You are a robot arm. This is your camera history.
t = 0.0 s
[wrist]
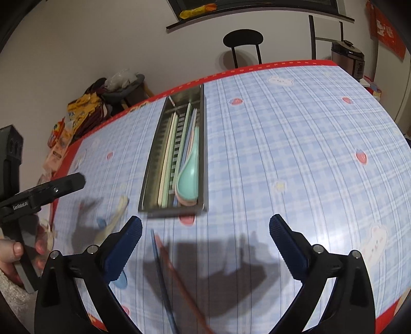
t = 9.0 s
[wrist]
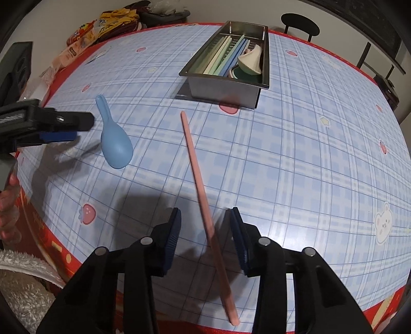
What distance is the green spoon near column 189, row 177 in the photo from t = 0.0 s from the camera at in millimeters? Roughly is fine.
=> 223
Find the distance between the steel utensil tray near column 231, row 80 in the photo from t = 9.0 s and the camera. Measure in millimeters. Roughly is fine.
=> 140
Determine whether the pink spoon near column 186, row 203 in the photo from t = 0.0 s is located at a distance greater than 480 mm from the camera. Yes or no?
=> No.
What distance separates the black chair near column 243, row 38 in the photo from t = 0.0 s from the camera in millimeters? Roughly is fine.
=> 677
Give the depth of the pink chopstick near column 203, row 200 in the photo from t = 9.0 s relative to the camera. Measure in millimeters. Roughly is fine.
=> 135
